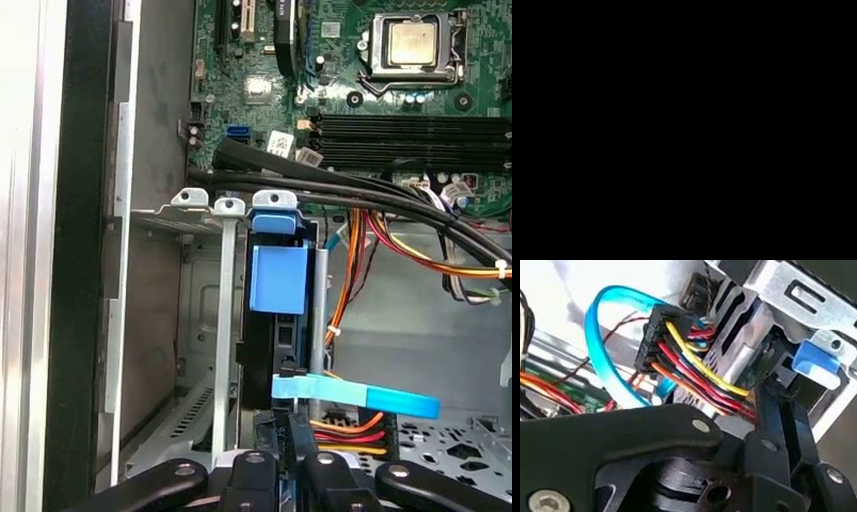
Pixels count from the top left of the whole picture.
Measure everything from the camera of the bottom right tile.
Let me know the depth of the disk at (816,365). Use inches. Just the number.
5.9
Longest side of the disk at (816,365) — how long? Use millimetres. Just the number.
17
